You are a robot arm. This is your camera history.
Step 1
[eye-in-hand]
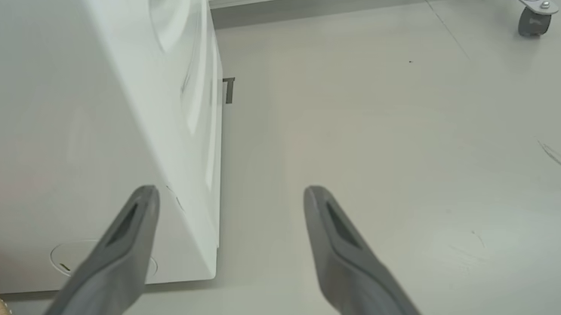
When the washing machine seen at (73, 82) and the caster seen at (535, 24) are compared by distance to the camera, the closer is the washing machine.
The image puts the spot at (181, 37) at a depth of 0.410 metres.
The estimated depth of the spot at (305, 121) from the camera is 0.668 metres.
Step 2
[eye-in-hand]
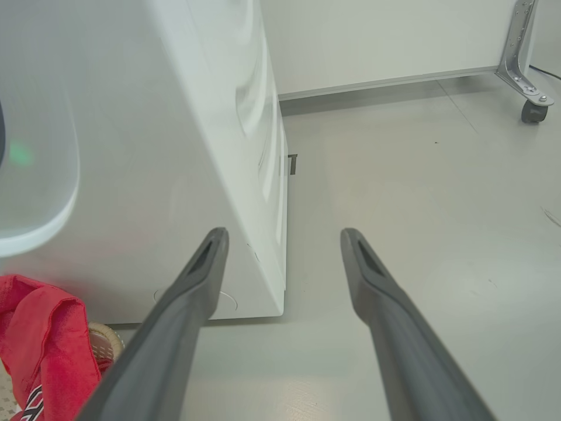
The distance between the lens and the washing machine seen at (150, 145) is 0.214 metres.
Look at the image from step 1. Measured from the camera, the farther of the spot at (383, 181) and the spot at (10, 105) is the spot at (383, 181).
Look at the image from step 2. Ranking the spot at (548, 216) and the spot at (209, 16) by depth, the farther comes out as the spot at (548, 216).
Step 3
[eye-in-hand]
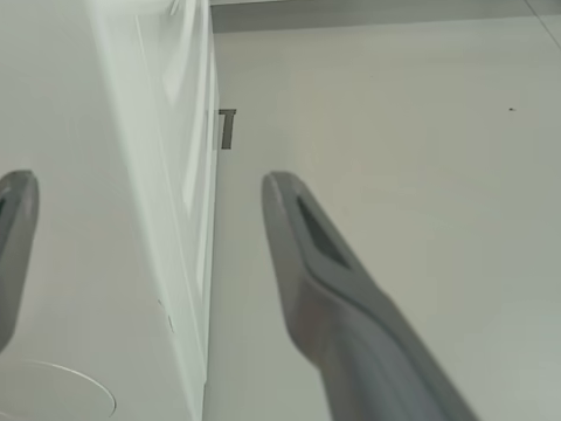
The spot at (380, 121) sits 0.785 metres from the camera.
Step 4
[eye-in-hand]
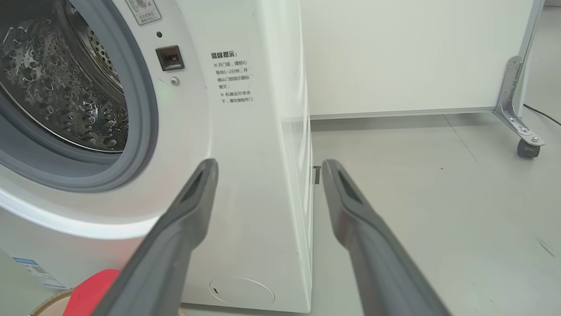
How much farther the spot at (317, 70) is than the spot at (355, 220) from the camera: 0.790 metres.
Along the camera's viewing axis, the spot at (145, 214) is 0.376 metres out.
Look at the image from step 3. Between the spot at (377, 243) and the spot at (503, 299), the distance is 0.120 metres.
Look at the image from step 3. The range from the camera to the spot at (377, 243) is 0.634 metres.
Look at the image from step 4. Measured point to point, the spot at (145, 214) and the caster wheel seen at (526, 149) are 0.964 metres apart.
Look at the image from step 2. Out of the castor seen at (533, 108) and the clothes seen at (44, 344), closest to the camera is the clothes.
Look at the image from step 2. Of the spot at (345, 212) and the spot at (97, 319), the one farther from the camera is the spot at (345, 212).
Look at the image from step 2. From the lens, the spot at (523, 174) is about 0.585 metres away.
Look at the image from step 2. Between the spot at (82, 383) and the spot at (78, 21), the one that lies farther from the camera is the spot at (82, 383).
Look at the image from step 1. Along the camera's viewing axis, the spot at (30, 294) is 0.428 metres out.
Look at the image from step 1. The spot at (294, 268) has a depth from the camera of 0.463 metres.
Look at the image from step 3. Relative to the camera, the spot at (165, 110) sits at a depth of 0.345 metres.
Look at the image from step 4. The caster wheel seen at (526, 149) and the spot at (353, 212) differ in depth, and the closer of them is the spot at (353, 212).
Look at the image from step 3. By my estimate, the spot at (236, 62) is 0.902 metres from the camera.
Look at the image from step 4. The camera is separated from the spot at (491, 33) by 0.770 metres.
